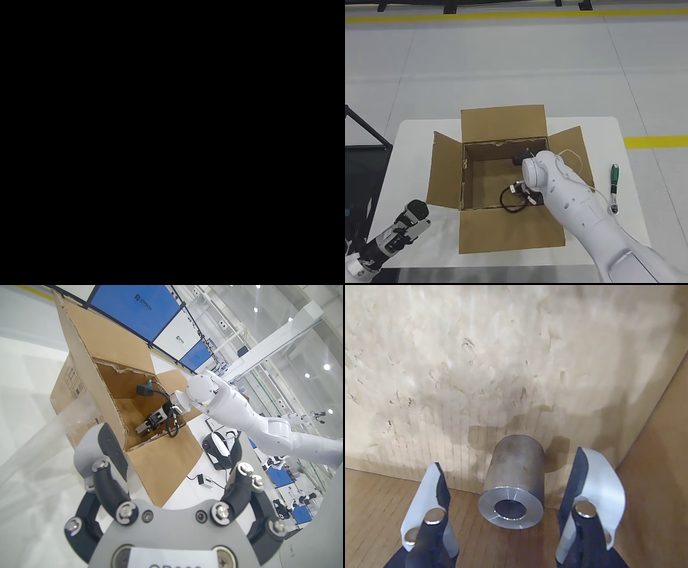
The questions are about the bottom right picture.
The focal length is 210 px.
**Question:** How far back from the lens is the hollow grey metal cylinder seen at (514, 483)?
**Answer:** Maybe 4.5 inches.

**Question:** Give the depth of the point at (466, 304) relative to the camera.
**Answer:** Maybe 4.5 inches.

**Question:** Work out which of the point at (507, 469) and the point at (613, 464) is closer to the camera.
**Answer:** The point at (507, 469) is closer to the camera.

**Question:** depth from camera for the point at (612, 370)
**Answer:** Roughly 4.8 inches.

